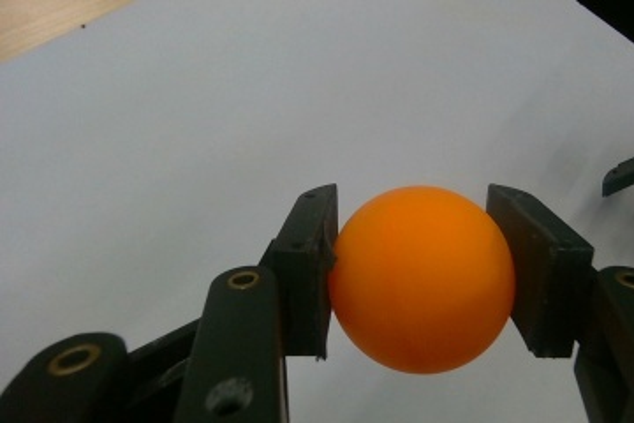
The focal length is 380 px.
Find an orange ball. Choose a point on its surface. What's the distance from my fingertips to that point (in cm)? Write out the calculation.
Where the fingertips would meet: at (407, 218), depth ≈ 11.2 cm
Orange ball: at (423, 281), depth ≈ 7.7 cm
Forward = object depth - fingertip depth = 7.7 - 11.2 = -3.5 cm
Right of the fingertips ≈ 0.0 cm
Down from the fingertips ≈ 1.2 cm
Distance = √(forward² + right² + down²) = √((-3.5)² + 0.0² + 1.2²) = 3.7 cm
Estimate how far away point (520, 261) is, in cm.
8.8
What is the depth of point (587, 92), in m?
0.366
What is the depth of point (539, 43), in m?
0.377
